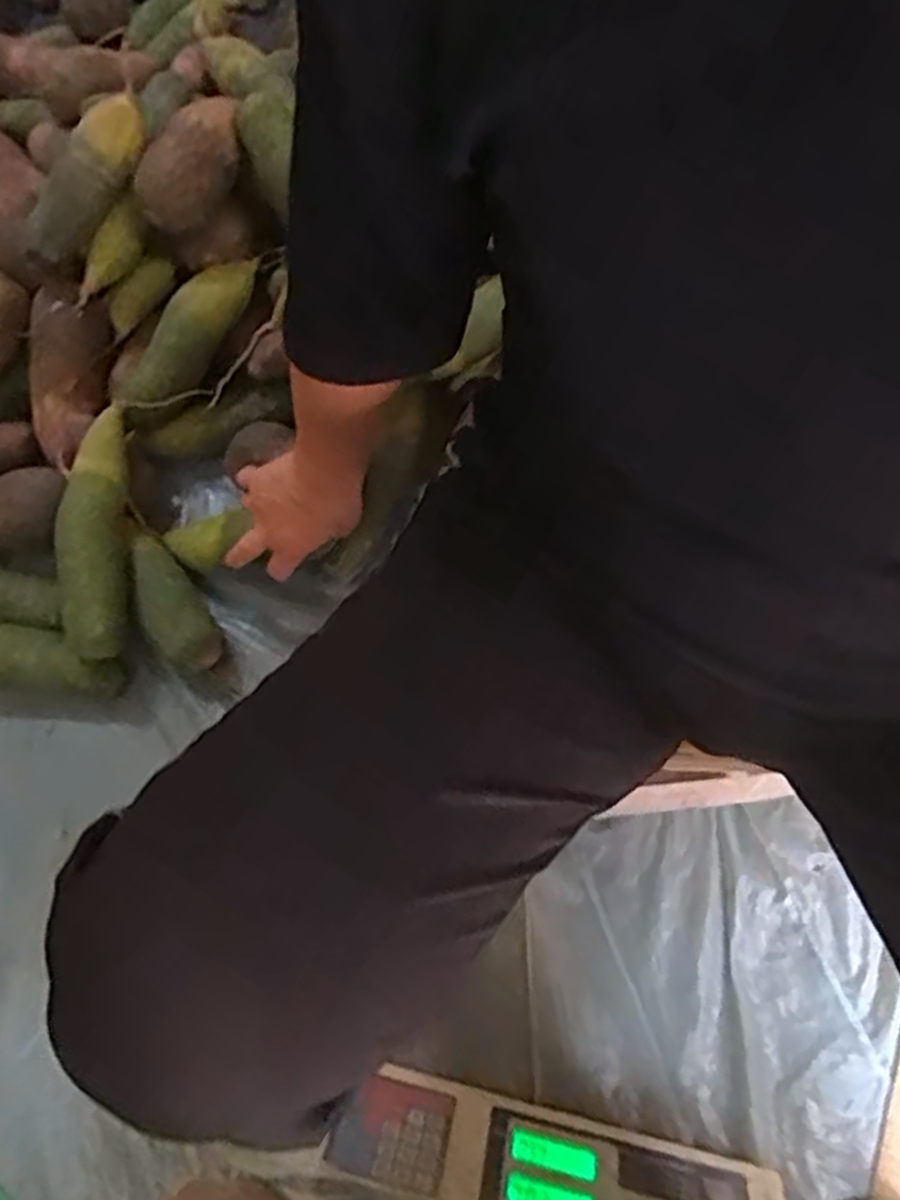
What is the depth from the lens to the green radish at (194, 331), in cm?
78.5
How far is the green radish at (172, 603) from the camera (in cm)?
73.2
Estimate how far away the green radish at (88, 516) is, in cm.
70.3
